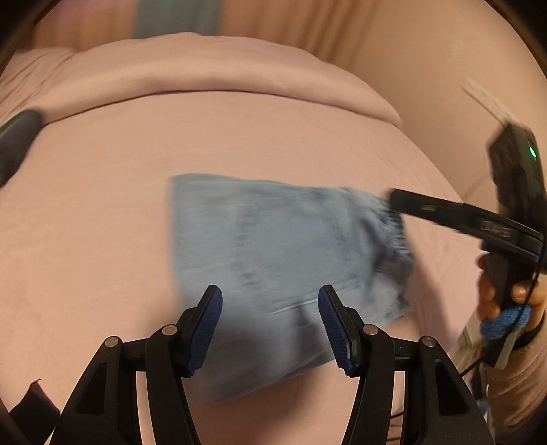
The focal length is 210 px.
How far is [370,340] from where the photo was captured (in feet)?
0.21

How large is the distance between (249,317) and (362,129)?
54.4 cm

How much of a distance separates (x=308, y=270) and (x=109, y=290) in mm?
181

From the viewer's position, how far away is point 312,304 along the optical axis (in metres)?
0.16

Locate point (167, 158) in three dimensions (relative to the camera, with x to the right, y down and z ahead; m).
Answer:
(-0.145, -0.099, 0.251)

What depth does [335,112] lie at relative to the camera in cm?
49.9

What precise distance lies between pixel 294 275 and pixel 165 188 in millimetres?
174

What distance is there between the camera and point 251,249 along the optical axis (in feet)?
0.59

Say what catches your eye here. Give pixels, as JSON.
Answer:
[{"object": "power strip", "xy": [485, 103]}]

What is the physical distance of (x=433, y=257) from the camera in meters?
0.27

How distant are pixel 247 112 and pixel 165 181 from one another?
240 millimetres

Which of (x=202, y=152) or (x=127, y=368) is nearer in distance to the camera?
(x=127, y=368)

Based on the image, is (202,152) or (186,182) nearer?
(186,182)

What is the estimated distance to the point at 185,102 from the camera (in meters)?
0.35

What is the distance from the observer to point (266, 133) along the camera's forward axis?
342 millimetres

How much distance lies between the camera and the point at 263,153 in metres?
0.30

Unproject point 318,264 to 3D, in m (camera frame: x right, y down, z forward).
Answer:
(0.040, 0.030, 0.184)
